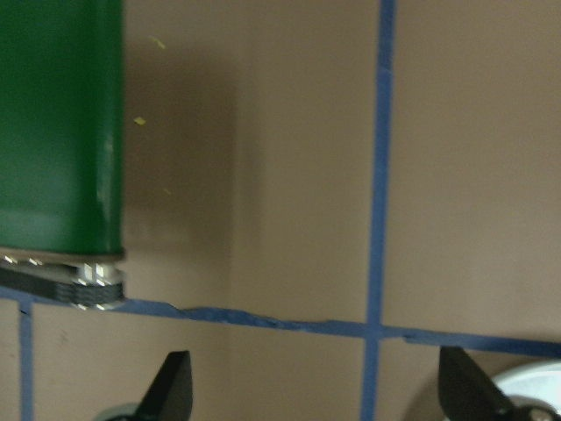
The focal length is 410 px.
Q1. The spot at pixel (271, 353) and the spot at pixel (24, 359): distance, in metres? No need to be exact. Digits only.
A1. 0.18

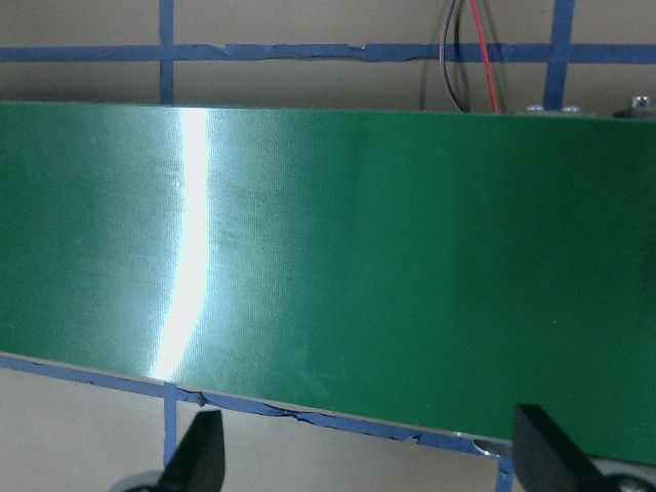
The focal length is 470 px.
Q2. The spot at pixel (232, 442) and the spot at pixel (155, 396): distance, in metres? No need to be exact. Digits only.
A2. 0.07

